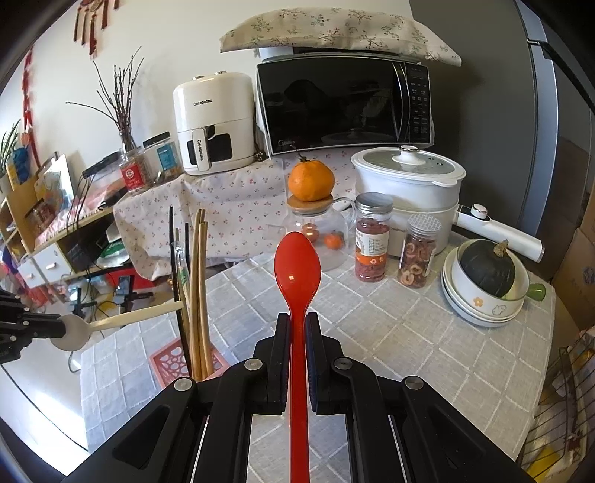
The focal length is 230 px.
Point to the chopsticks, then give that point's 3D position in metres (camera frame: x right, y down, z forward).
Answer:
(195, 297), at (-0.104, 0.037, 0.213)

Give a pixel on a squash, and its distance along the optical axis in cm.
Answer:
(487, 269), 24.5 cm

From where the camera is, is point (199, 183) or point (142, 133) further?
point (142, 133)

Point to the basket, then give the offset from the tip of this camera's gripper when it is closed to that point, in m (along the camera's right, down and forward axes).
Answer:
[171,362], offset (-0.153, 0.084, 0.094)

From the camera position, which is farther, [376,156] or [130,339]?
[376,156]

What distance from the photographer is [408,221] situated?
1.055ft

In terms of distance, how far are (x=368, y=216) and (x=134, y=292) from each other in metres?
0.908

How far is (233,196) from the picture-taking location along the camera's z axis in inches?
24.15

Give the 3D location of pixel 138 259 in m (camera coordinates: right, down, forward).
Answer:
(-0.557, -0.007, 0.657)

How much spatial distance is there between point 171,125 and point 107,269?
650 millimetres

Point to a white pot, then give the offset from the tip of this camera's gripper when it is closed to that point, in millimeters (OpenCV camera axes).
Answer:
[405,185], offset (169, -157, 195)

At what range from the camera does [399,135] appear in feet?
1.652

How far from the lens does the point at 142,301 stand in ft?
2.597

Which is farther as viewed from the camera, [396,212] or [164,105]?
[164,105]

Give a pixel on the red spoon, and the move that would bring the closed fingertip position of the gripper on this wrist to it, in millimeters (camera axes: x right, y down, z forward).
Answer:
(297, 275), offset (-2, -29, -5)

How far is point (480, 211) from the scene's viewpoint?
31.8cm

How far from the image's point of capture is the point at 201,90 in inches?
16.98

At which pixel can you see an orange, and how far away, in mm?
(311, 180), 355 mm

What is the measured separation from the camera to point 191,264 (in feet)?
0.697

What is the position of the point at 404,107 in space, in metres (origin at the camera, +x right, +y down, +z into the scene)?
(0.275, -0.401, 0.454)

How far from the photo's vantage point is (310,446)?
0.657 ft

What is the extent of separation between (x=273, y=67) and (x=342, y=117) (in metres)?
0.210

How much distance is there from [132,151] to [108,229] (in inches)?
15.03
